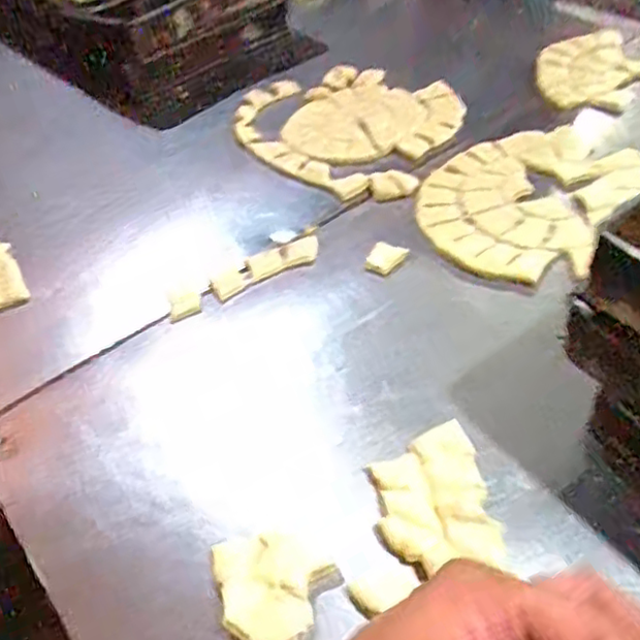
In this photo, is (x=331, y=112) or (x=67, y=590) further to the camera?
(x=331, y=112)

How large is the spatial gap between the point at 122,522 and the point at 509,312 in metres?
0.445

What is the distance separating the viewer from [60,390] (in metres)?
0.719

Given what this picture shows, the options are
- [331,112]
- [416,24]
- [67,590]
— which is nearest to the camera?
[67,590]

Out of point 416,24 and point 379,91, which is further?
point 416,24

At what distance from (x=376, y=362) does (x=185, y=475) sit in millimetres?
225

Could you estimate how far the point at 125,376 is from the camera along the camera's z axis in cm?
70.6

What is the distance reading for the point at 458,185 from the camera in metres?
0.883

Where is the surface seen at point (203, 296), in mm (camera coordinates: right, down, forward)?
(-140, -28, 802)

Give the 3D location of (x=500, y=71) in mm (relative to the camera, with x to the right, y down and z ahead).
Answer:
(456, -628, 1691)

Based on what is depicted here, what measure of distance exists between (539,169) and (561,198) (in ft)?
0.337

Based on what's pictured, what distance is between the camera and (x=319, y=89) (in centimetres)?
107.8

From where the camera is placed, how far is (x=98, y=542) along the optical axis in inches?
22.49

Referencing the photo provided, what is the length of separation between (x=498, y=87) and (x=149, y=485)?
4.834 ft

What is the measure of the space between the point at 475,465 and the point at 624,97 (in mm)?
697

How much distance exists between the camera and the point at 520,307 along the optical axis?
0.725m

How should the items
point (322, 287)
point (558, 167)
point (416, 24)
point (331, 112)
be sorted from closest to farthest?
1. point (322, 287)
2. point (558, 167)
3. point (331, 112)
4. point (416, 24)

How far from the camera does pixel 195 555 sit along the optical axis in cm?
56.1

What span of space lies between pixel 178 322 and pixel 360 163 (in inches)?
14.27

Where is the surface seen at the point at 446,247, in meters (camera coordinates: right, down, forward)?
(0.154, -0.088, 0.812)

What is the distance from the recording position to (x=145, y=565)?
1.823 feet

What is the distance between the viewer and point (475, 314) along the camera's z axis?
0.730 metres

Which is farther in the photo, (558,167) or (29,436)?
(558,167)
